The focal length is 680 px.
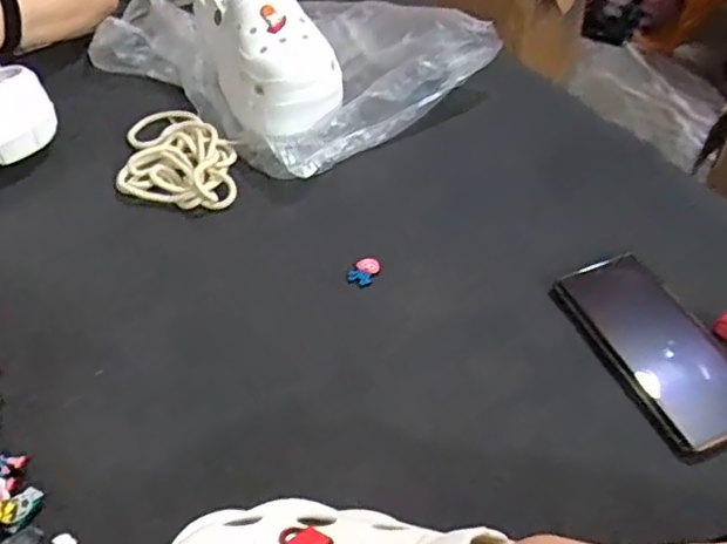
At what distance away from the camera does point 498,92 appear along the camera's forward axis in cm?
81.5

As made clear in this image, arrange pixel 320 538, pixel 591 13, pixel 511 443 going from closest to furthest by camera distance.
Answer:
pixel 320 538
pixel 511 443
pixel 591 13

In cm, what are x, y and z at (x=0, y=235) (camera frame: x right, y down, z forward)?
(-33.3, -3.4, 62.3)

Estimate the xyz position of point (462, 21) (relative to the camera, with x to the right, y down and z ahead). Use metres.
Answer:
(0.098, -0.248, 0.673)

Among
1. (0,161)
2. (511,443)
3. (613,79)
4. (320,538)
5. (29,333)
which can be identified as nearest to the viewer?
(320,538)

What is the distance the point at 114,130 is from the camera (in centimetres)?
70.7

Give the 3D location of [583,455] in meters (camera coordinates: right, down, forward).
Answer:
(0.147, 0.123, 0.455)

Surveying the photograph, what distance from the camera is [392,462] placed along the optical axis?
43.6cm

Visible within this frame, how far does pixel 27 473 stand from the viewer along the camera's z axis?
0.444 m

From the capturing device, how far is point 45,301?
0.556 metres

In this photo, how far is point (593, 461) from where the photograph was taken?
450 millimetres

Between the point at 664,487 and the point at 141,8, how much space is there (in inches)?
28.29

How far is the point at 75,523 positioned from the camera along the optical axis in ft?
1.392

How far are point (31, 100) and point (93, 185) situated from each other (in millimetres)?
106

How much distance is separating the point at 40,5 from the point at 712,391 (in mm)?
730

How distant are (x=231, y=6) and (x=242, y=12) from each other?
21 mm

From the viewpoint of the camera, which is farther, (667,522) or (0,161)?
(0,161)

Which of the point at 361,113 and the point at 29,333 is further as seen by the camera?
the point at 361,113

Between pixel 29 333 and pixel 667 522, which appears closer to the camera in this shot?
pixel 667 522

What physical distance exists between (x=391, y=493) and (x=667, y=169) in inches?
15.91

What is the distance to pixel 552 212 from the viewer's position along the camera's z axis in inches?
25.31

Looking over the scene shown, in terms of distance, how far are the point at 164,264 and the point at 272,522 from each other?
0.951 feet

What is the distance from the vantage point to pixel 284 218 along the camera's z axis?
60.9cm
